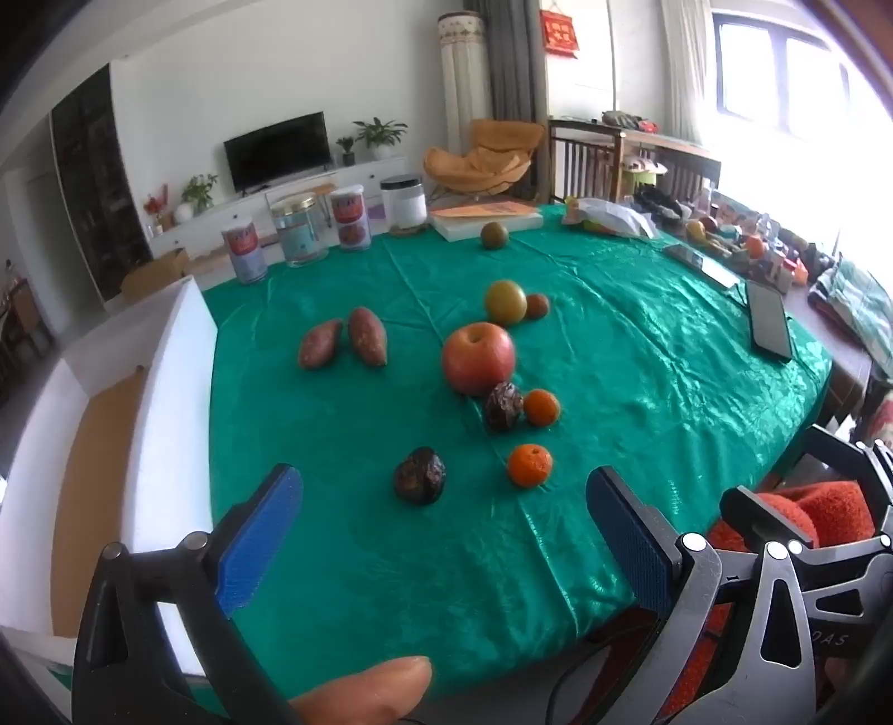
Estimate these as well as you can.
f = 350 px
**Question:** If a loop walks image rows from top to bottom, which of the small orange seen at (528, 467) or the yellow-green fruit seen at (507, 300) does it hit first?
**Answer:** the yellow-green fruit

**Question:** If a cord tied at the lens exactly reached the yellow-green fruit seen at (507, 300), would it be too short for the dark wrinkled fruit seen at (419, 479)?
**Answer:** no

